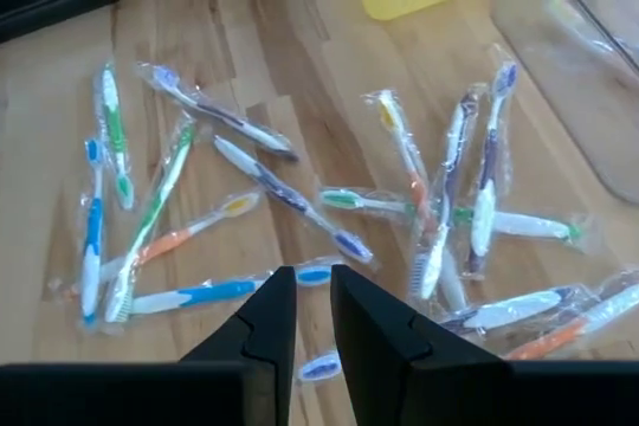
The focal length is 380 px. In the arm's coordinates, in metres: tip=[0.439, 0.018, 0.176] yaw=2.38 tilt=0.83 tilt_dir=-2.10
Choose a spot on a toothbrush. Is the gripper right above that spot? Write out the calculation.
Toothbrush: pixel (349, 243)
Spot straight below the gripper: (359, 345)
Error right in the image ≈ 0.000 m
Error up in the image ≈ 0.069 m
Image right, in the arm's axes = (cos(yaw), sin(yaw)) = (cos(2.38), sin(2.38)) = (-0.724, 0.690)
Image up, in the arm's axes = (-sin(yaw), cos(yaw)) = (-0.690, -0.724)
Move = error right × image right + error up × image up = 0.000 × (-0.724, 0.690) + 0.069 × (-0.690, -0.724) = (-0.048, -0.050) m
Target = tip + move = (0.439, 0.018) + (-0.048, -0.050) = (0.391, -0.032) m
Distance to move = √((-0.048)² + (-0.050)²) = 0.069 m
Lined up (within 0.02 m)? 0.069 ≥ 0.02, so no
